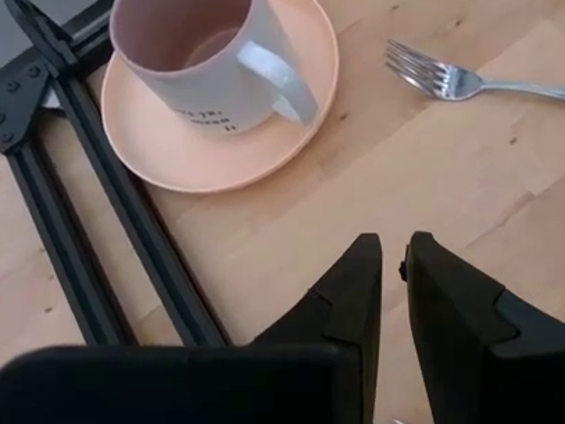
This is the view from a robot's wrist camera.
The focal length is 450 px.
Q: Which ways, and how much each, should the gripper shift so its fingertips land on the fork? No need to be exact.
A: Travel 11 cm right, 1 cm up and 21 cm forward.
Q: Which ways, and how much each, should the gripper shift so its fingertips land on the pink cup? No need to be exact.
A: Travel 12 cm left, 3 cm up and 26 cm forward.
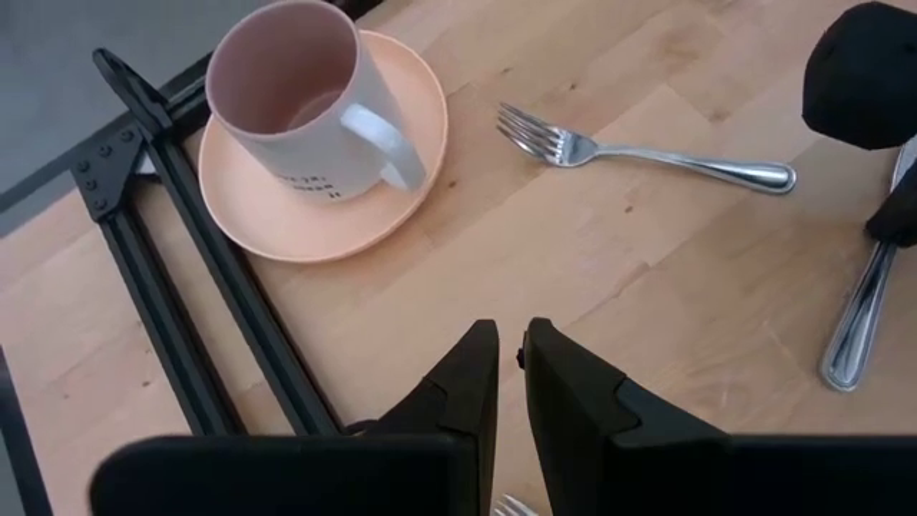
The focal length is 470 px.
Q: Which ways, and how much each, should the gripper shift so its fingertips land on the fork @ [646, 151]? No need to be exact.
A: Travel 11 cm right, 2 cm up and 22 cm forward.
